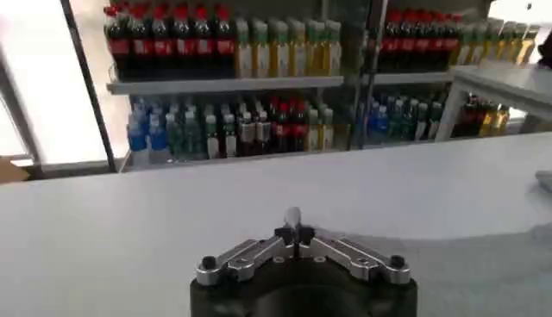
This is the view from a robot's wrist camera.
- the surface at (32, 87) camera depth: 151.4 cm.
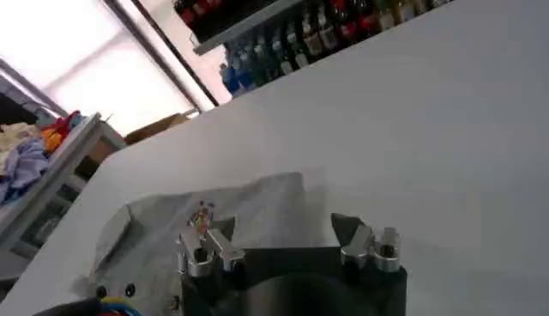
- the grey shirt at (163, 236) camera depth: 34.7 cm.
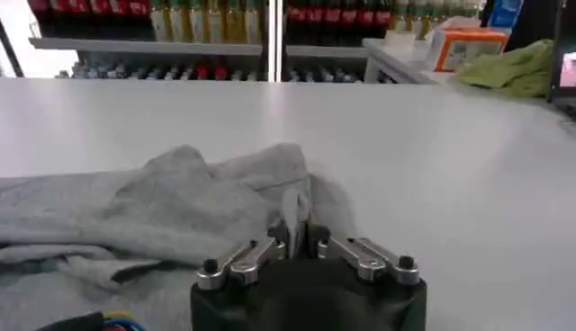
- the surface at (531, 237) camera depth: 24.4 cm.
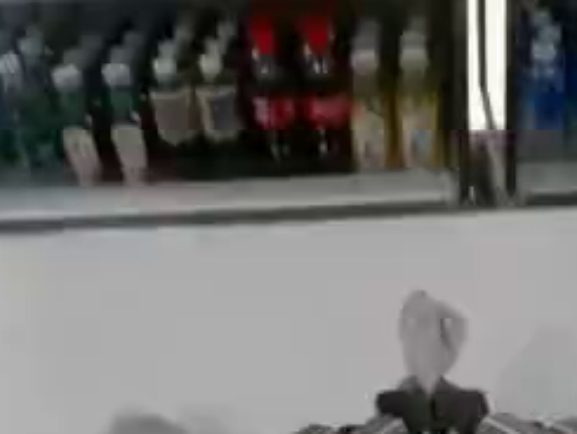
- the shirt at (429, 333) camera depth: 27.5 cm.
